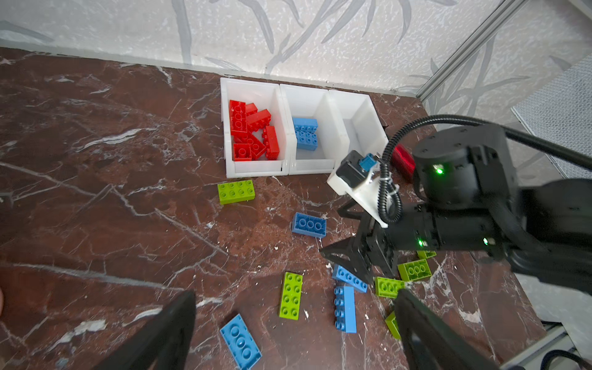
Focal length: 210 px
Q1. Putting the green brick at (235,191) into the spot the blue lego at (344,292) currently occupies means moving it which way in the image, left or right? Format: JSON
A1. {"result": "right"}

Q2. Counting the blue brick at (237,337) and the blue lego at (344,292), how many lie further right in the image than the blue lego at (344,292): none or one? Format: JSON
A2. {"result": "none"}

